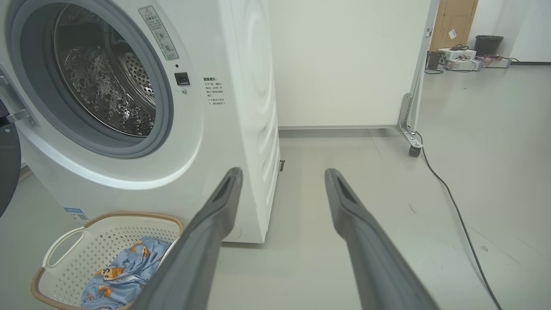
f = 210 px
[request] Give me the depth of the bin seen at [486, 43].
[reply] Approx. 212.4 cm
